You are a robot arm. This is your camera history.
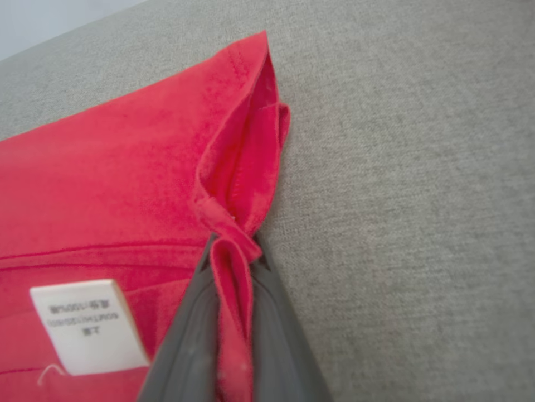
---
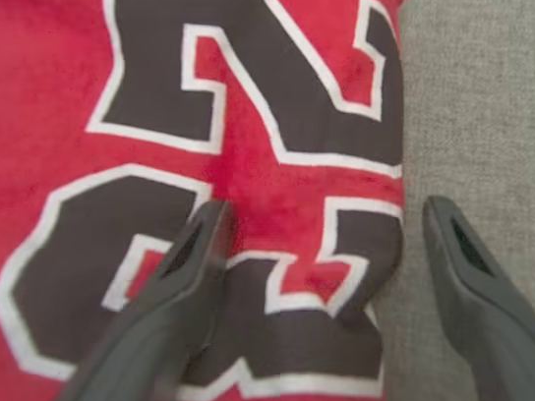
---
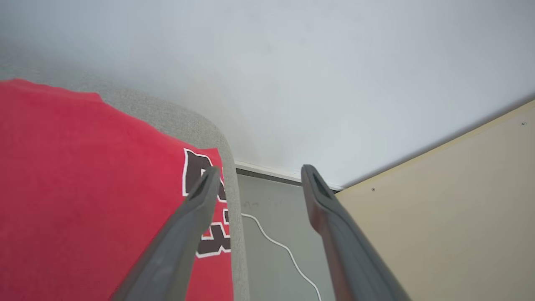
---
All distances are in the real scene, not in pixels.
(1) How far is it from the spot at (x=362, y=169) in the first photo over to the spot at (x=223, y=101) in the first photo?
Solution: 2.8 inches
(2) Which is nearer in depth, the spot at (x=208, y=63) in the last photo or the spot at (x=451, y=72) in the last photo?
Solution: the spot at (x=208, y=63) in the last photo
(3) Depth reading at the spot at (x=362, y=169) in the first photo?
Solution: 4.1 inches
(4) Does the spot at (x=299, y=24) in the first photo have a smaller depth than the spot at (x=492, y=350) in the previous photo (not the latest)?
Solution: no
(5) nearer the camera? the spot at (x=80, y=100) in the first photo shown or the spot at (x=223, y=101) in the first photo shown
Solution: the spot at (x=223, y=101) in the first photo shown
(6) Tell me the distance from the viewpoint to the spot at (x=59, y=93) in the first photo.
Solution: 7.0 inches
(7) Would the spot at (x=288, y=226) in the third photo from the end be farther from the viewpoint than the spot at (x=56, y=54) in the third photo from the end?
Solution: no
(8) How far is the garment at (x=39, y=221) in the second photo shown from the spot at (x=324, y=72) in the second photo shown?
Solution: 2.6 inches
